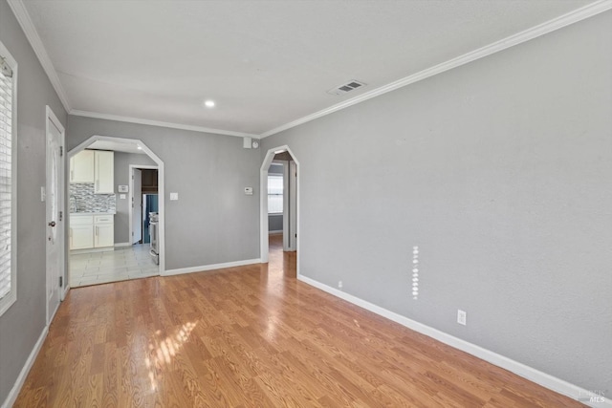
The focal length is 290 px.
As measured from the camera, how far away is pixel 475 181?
2432mm

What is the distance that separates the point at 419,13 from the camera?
194cm

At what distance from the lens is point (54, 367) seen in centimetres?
226

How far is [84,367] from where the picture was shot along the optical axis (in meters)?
2.27

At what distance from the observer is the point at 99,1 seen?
1.83 m

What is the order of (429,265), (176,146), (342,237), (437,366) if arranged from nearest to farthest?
(437,366) → (429,265) → (342,237) → (176,146)

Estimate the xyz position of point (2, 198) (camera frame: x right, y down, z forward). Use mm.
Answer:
(-1779, -34, 1677)

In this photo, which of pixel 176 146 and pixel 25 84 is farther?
pixel 176 146

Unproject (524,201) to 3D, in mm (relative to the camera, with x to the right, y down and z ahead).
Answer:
(1637, -21, 2145)

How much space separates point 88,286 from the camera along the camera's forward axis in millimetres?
4312

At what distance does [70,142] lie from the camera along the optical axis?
161 inches

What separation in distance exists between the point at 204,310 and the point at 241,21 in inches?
118

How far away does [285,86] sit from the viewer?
10.5ft

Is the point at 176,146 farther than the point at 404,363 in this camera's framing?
Yes

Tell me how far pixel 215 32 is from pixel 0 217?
183 centimetres

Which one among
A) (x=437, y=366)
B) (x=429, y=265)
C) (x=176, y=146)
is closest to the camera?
(x=437, y=366)

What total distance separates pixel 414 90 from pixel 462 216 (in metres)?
1.36

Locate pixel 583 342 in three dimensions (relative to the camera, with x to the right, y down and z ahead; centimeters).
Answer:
(184, 92, 189)

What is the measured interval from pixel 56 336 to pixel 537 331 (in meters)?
4.15

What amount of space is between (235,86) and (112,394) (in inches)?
116

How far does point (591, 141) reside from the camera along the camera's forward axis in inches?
73.4

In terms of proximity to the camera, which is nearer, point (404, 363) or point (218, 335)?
point (404, 363)

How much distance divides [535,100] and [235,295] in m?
3.78
